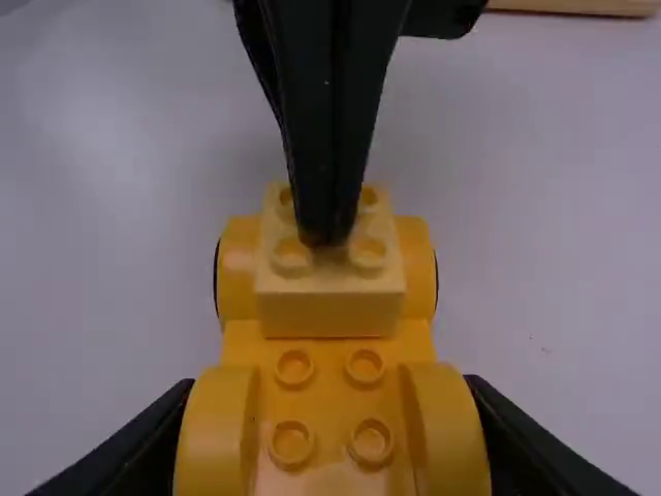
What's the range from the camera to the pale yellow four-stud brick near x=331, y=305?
8.9 cm

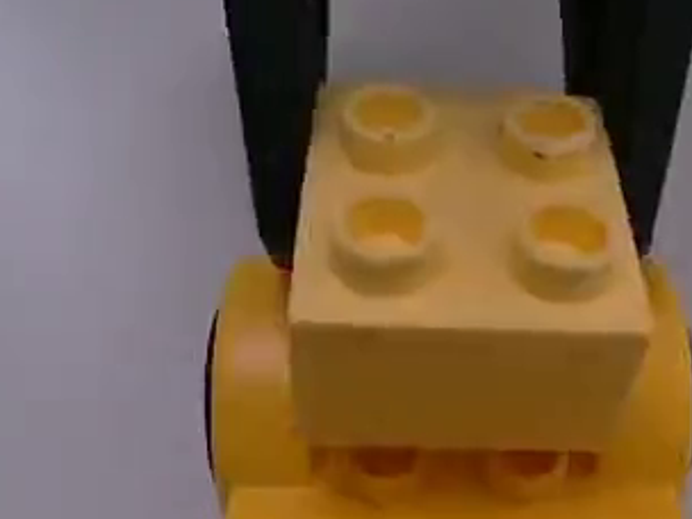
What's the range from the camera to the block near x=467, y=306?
8.0 cm

